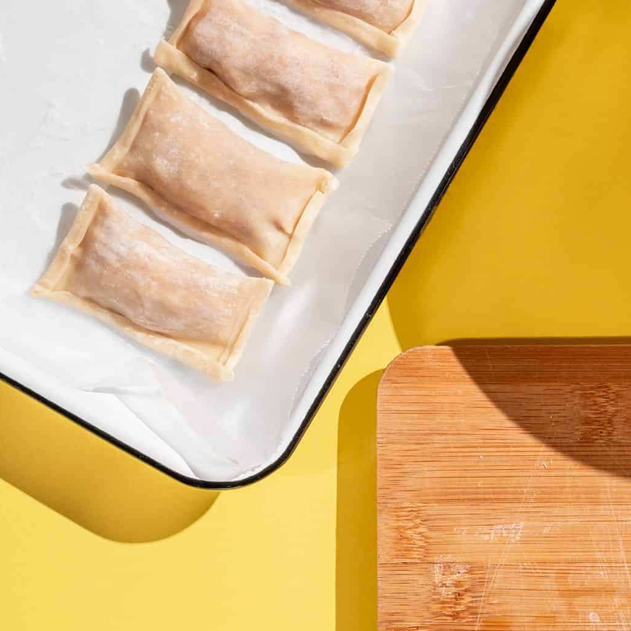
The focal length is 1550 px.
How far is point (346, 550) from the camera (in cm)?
45.4
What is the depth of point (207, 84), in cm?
43.9
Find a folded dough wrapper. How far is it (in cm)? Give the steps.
Location: (214, 179)
Edges: (127, 126), (305, 236)
Apparent span = √((305 − 127)² + (236 − 126)²) = 209 px
True span ≈ 5.9 cm
Distance = focal length × true span / apparent span = 1550 × 5.9 / 209 = 43.8 cm
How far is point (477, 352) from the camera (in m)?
0.439
